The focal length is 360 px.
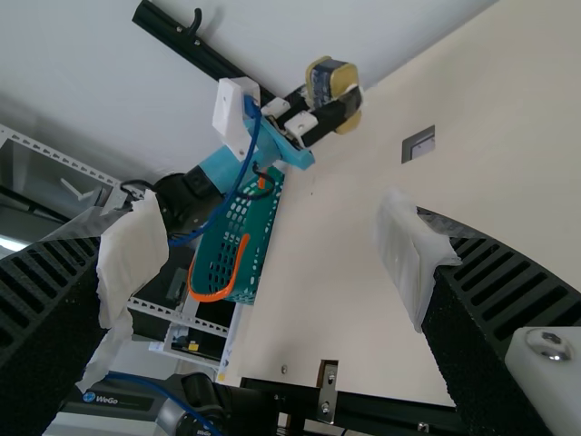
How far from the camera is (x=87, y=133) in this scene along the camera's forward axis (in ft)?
4.091

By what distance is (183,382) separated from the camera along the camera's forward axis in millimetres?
520

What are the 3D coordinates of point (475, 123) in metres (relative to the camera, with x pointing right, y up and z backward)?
(0.259, 0.132, -0.498)

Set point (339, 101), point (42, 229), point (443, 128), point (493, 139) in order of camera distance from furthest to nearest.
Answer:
point (42, 229)
point (443, 128)
point (493, 139)
point (339, 101)

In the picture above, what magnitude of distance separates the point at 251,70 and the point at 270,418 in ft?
2.422

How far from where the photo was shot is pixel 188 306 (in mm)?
1341

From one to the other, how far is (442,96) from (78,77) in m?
0.979

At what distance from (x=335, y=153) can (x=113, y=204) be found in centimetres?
88.7

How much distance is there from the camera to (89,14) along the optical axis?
0.815 meters

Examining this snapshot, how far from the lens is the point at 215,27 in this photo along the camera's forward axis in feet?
2.532

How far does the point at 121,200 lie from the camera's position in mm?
1280

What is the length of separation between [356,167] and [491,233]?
1.026 ft

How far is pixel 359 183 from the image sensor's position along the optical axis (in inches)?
25.73

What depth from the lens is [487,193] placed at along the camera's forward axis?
0.437 m

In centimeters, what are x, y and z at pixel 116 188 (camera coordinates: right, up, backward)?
(-63.1, 10.6, -128.2)

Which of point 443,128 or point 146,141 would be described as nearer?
point 443,128

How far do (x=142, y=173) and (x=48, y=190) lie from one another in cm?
36.4

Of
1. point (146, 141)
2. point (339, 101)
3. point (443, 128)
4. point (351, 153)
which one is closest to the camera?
point (339, 101)

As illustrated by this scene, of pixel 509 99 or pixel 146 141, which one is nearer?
pixel 509 99

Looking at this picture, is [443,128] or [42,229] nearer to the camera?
[443,128]

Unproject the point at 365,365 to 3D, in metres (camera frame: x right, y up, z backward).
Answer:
(0.099, -0.197, -0.473)

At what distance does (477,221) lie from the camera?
17.06 inches

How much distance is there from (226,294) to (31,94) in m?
0.937
